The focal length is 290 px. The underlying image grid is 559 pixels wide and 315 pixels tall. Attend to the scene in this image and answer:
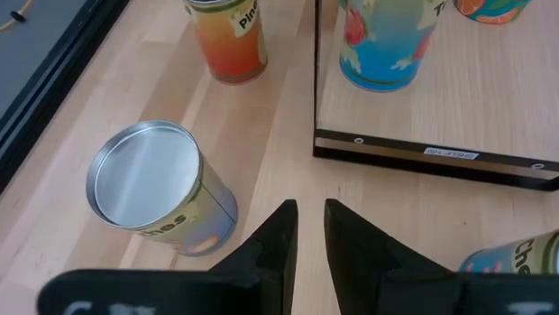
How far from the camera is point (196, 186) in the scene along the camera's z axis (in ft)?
0.55

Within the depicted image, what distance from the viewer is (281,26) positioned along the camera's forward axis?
13.88 inches

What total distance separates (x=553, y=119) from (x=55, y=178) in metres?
0.43

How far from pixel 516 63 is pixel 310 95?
18.0cm

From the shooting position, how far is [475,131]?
0.720ft

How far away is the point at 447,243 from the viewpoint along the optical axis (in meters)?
0.23

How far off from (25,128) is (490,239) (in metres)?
0.44

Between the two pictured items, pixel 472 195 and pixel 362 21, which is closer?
pixel 362 21

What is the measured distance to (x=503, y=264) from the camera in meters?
0.17

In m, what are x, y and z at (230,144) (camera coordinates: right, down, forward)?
(-0.048, -0.012, 0.283)

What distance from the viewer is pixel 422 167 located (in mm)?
253

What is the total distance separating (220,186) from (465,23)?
10.63 inches

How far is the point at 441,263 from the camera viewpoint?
0.22 meters

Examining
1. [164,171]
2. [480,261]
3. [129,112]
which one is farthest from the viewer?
[129,112]

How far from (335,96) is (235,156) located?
0.351 ft

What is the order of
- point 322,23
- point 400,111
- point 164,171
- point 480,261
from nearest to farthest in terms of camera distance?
point 164,171
point 480,261
point 400,111
point 322,23

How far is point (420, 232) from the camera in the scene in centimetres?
23.2

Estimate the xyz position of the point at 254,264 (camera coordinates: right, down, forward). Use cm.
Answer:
(-0.5, 2.2, 6.0)

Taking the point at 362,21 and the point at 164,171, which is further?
the point at 362,21

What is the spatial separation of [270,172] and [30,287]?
218 mm

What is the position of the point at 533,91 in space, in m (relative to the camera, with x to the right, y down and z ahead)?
(0.204, -0.053, 0.231)

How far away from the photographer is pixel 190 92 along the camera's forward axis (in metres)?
0.32
